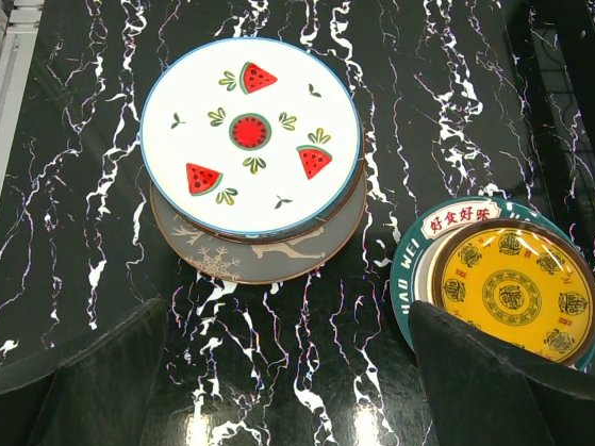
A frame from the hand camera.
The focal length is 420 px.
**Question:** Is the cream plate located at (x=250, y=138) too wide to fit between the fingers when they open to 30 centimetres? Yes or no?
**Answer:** No

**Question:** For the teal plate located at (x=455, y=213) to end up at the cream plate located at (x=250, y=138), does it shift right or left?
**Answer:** left

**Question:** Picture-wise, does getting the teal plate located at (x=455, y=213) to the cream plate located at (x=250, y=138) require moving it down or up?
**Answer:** up

